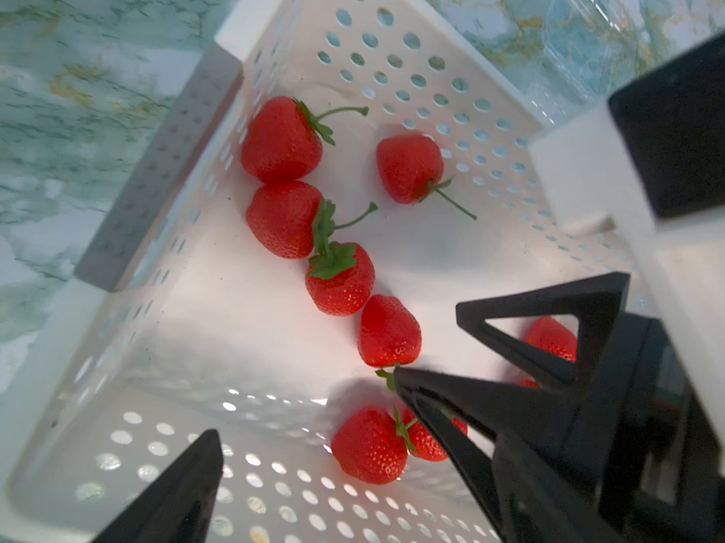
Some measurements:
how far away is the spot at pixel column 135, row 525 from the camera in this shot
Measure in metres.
0.063 metres.
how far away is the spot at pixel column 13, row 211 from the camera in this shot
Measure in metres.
0.149 metres.
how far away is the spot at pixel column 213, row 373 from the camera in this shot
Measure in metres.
0.187 metres.
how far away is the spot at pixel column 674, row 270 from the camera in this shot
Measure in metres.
0.082 metres.
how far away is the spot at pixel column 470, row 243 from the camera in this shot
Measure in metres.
0.251 metres.
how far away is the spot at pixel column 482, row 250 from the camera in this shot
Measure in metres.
0.256 metres.
